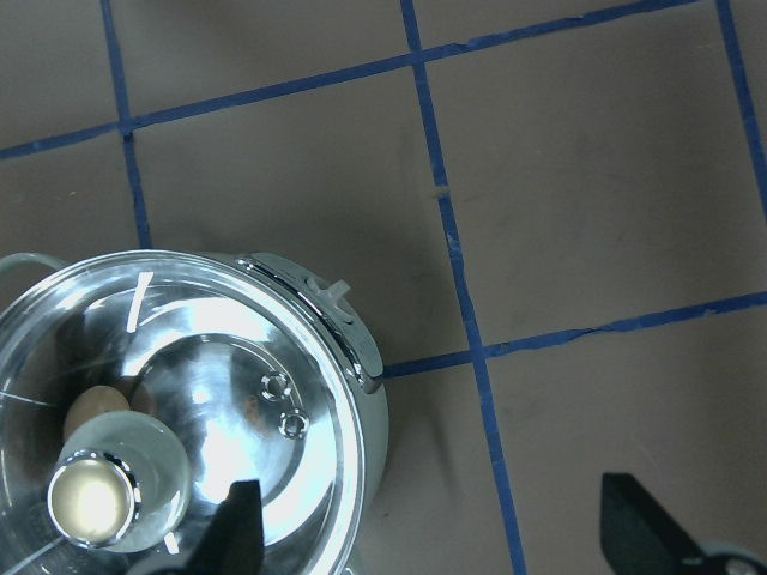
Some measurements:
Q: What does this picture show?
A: It shows a pale, round pot with a shiny see-through lid on a tiled surface, with dark gripper tips at the bottom edge.
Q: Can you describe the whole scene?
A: A round, pale-bodied pot with a clear lid sits at the lower left on brownish-grey tiles separated by blue lines. Two dark gripper tips reach in from the bottom edge. The rest of the tiled surface is mostly empty.
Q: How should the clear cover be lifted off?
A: Grip its knob and lift straight up.
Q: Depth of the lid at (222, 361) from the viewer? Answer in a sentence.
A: The camera is separated from the lid at (222, 361) by 39.9 cm.
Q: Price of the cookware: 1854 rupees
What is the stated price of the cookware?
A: The cookware is priced at 1854 rupees.
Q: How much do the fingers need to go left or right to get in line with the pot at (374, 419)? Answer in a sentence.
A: I need to move sideways to line up with the pot at (374, 419), and the move is 1.9 cm to the left.
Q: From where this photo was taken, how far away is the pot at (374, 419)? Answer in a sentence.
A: From the lens, the pot at (374, 419) is about 33.6 cm away.
